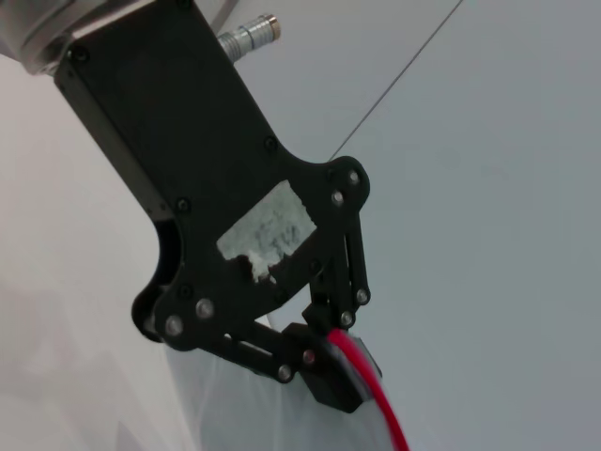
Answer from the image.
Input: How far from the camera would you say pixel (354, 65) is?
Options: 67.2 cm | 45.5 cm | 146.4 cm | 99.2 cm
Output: 67.2 cm
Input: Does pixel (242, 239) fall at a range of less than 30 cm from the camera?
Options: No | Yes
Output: Yes
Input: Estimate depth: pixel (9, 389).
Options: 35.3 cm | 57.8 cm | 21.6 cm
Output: 35.3 cm
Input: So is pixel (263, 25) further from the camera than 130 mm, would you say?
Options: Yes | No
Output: Yes
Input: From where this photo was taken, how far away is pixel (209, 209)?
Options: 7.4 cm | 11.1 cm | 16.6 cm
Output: 16.6 cm
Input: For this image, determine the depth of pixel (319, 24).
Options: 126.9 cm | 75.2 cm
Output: 75.2 cm
